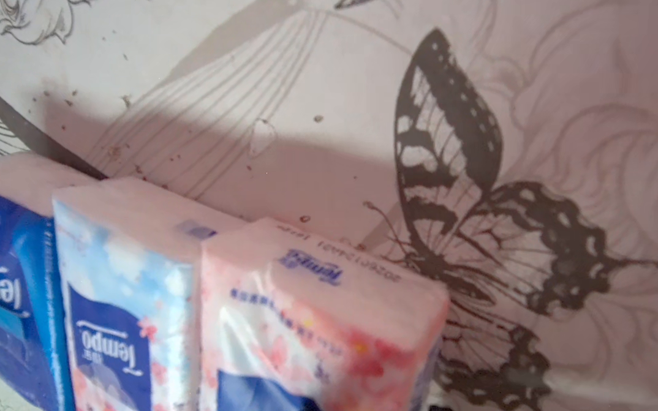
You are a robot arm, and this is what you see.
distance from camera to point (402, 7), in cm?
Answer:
Approx. 8 centimeters.
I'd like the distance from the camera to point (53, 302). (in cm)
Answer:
Approx. 13 centimeters.
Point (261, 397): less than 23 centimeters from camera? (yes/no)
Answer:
Yes.
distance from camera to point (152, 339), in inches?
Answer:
Approx. 4 inches.
